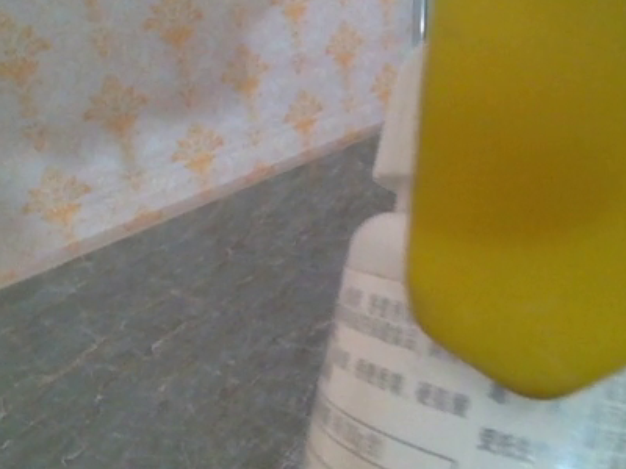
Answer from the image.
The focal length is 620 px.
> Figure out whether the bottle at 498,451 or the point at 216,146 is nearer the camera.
bottle at 498,451
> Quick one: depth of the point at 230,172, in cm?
66.9
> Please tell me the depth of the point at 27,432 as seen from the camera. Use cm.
36.3
